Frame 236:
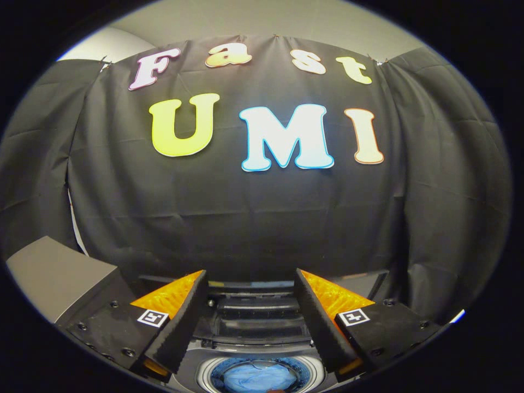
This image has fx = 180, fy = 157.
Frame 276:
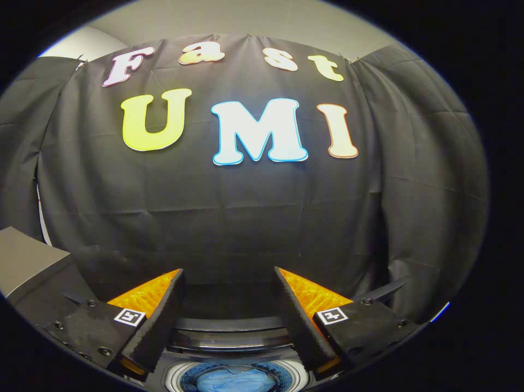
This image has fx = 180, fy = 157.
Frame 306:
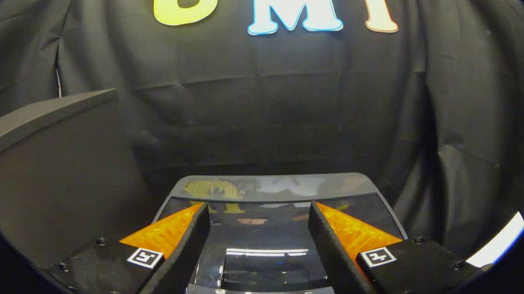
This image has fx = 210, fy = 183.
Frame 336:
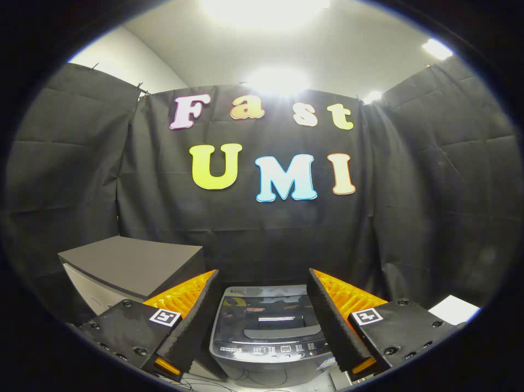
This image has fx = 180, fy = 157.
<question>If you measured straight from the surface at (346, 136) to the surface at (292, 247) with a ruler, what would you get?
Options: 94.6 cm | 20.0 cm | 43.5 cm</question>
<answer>94.6 cm</answer>
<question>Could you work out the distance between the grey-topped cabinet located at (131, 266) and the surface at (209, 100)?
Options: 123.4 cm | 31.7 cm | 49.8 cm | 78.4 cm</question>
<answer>123.4 cm</answer>
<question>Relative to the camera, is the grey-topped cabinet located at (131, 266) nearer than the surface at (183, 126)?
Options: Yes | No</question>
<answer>Yes</answer>
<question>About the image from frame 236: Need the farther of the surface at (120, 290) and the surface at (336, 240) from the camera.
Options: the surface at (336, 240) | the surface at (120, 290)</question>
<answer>the surface at (336, 240)</answer>
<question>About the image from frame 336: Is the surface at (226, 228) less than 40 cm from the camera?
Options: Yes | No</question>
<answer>No</answer>
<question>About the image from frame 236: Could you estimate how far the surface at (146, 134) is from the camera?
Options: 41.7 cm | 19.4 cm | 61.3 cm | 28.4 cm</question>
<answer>61.3 cm</answer>
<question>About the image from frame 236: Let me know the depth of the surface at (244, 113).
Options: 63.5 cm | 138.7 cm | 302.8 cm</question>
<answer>63.5 cm</answer>
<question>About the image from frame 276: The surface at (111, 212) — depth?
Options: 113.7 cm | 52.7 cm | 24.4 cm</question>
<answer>52.7 cm</answer>
